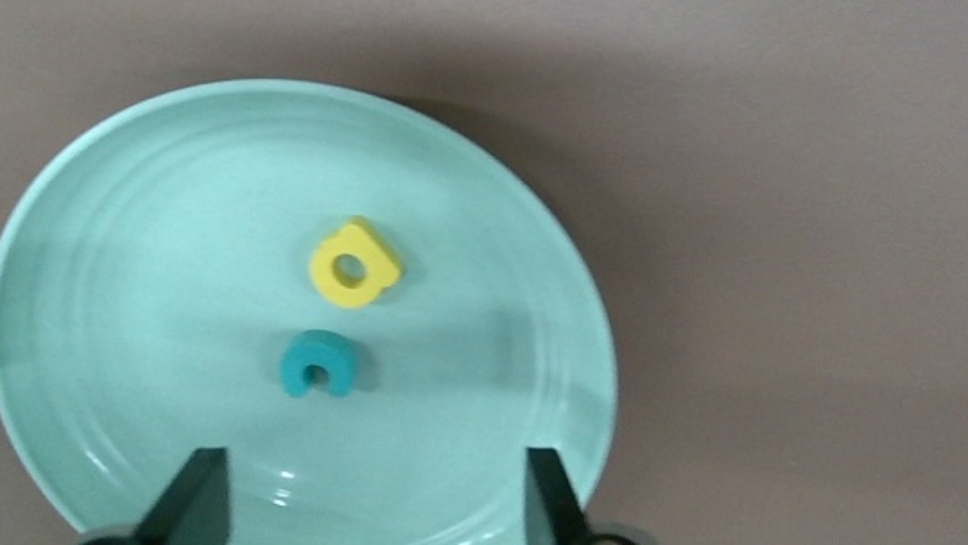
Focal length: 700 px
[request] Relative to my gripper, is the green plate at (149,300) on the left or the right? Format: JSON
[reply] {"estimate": "left"}
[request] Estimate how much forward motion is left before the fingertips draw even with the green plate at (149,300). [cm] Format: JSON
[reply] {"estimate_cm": 6.8}
